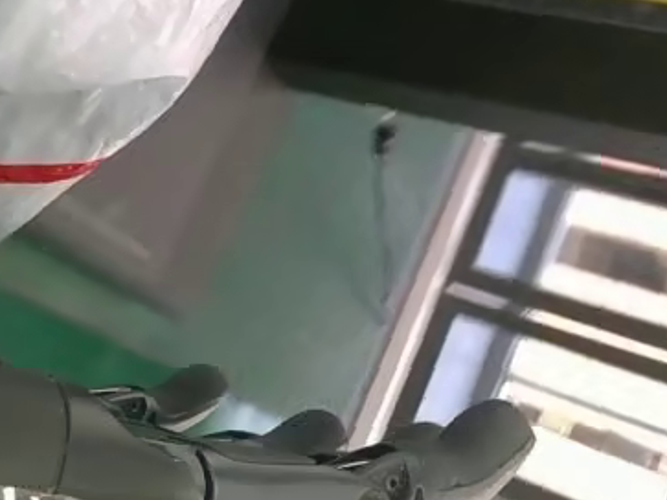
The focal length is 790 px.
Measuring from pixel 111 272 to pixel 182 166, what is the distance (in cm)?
6.6

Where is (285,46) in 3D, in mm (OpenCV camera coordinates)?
(-27, -113, 438)

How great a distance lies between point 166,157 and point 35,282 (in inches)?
3.43

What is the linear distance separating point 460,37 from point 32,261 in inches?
9.30

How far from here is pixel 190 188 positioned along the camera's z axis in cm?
42.2

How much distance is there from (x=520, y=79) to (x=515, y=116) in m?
0.018

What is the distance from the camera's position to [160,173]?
15.54 inches

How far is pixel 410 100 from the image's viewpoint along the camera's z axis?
419mm

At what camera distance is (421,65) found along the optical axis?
0.404 meters

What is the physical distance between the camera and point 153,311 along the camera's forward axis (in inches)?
17.69

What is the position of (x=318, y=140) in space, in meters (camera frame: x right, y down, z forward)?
(-0.010, -0.075, 0.537)

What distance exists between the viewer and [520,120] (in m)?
0.392

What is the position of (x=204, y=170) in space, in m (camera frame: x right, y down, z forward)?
(-0.070, -0.044, 0.428)

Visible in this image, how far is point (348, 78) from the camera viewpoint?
42.3 centimetres

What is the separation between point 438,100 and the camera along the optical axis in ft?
1.331

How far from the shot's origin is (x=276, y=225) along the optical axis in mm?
526

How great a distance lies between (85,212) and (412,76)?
6.91 inches
